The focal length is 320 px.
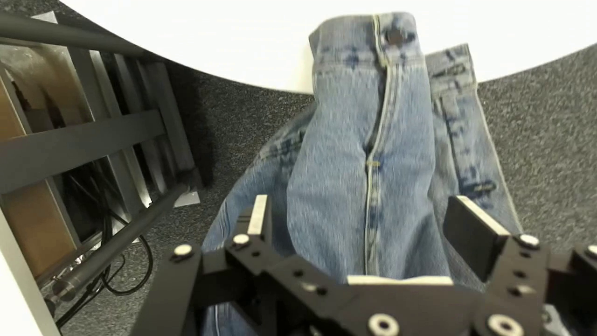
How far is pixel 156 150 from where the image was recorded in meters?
1.074

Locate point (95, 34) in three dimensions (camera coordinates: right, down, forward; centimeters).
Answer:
(-44.5, -29.8, 71.7)

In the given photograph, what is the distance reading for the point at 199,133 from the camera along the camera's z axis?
3.722ft

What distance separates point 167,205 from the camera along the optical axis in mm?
887

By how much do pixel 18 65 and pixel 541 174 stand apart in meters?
1.614

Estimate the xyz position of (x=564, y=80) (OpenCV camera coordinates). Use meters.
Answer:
(0.888, -0.286, 1.049)

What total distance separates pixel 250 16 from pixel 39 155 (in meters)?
0.476

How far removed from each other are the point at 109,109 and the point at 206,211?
1.564 ft

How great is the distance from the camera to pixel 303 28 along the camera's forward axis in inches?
13.95

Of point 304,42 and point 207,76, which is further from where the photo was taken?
point 207,76

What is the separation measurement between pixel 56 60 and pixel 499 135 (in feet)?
4.378

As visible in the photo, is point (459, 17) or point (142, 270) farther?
point (142, 270)

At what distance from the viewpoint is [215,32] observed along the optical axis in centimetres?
36.1

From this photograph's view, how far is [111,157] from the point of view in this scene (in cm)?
84.6

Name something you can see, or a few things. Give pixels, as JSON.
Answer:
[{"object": "jacket sleeve", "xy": [344, 195]}]

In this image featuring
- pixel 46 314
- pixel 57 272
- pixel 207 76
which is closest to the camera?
pixel 46 314

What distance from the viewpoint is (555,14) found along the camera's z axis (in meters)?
0.331

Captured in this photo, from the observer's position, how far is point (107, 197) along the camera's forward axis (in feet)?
2.776
